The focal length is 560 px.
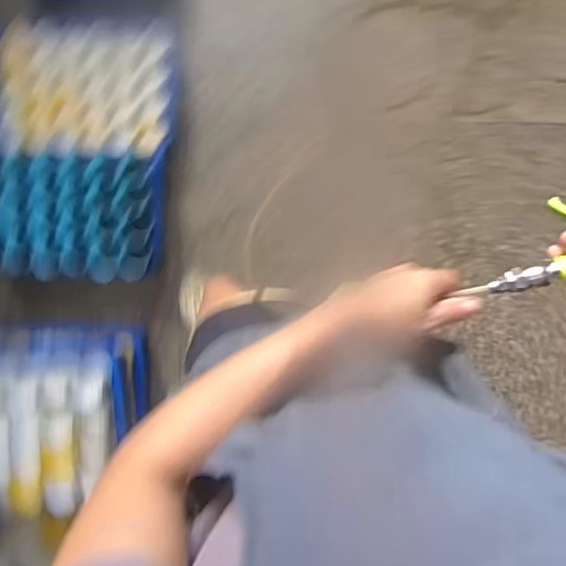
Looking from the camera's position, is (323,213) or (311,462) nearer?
(311,462)

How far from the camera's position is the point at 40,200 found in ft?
3.801

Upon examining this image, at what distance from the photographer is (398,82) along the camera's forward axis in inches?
48.48

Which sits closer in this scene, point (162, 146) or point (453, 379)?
point (453, 379)

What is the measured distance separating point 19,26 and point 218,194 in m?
0.568

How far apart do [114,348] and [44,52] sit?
26.28 inches

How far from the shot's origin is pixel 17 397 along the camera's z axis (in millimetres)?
1030

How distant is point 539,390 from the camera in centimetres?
132.4

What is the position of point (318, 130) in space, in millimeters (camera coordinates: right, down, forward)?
(79, -348, 1282)

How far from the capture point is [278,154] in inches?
50.89

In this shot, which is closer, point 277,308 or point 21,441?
point 277,308

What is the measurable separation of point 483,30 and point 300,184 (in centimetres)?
52.6

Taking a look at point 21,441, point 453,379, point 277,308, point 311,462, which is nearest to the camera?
point 311,462

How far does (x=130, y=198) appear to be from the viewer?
3.811 feet

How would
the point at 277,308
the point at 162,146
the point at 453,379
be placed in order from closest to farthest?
the point at 453,379
the point at 277,308
the point at 162,146

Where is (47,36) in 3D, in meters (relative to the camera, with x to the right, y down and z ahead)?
(-0.518, -0.543, 1.180)

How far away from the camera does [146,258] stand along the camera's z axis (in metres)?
1.176

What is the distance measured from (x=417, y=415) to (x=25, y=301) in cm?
123.0

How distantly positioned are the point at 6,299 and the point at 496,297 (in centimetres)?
116.2

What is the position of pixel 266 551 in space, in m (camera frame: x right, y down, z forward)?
(-0.007, 0.104, 0.223)

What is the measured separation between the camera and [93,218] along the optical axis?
115.6 centimetres

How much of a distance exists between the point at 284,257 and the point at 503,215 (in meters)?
0.493

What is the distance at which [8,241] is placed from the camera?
1.162 meters
